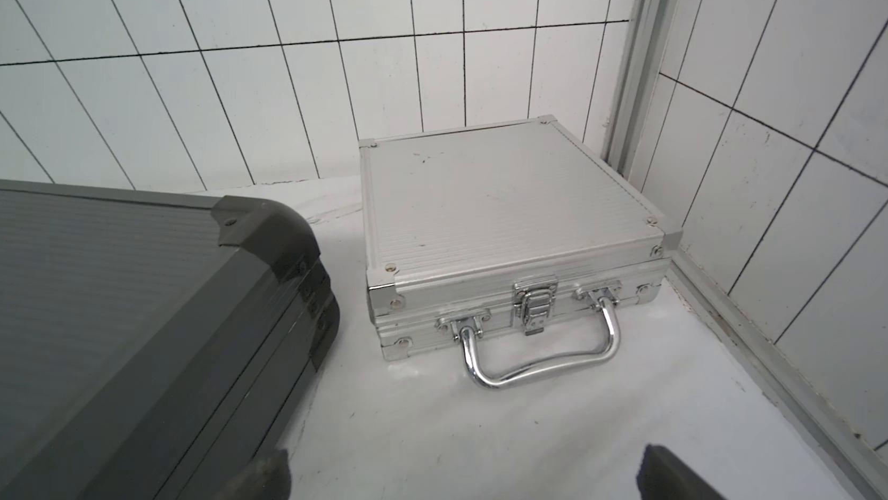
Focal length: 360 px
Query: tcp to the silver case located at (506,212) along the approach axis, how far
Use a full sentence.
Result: To be level with the silver case, the gripper must still advance 19.4 cm.
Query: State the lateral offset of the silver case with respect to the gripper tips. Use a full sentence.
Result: Taken left-right from the claw, the silver case is located 2.7 cm to the right.
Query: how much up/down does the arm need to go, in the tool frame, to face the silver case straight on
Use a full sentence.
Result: Seen from the wrist camera, the silver case sits off the gripper axis vertically, at 0.3 cm up.
